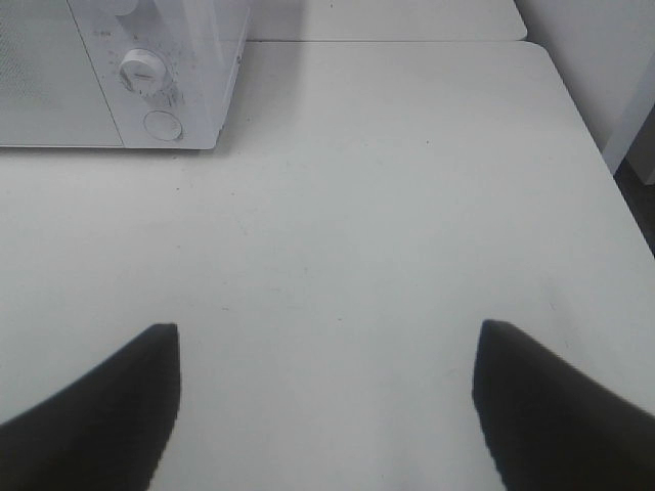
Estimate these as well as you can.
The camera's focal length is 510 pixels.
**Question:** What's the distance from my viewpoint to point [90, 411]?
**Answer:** 3.1 in.

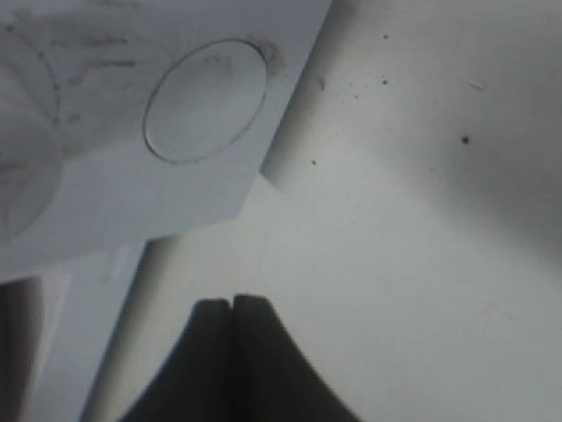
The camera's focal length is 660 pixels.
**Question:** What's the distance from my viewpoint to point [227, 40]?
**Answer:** 5.8 in.

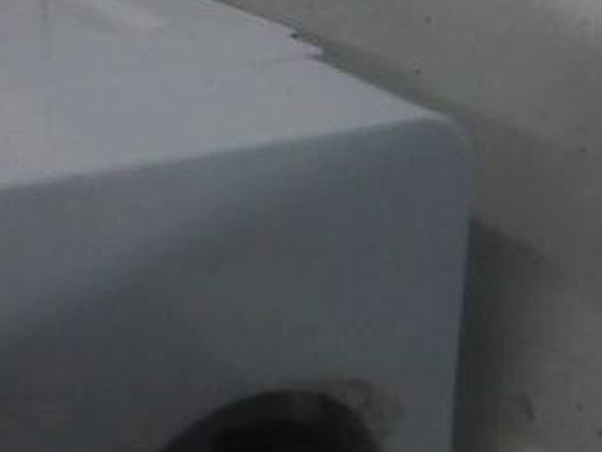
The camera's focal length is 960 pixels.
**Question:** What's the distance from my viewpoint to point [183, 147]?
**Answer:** 3.6 in.

